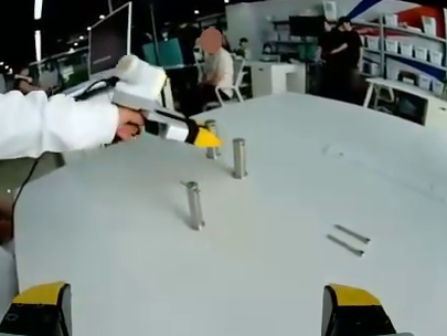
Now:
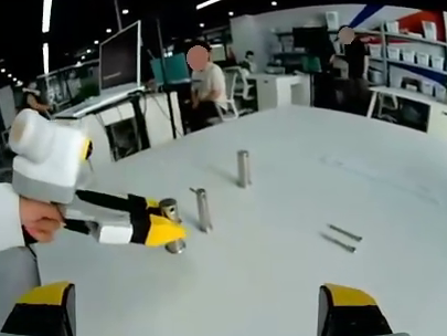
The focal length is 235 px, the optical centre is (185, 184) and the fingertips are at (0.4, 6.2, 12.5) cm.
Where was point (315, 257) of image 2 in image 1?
[318, 257]
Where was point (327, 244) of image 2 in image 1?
[332, 245]
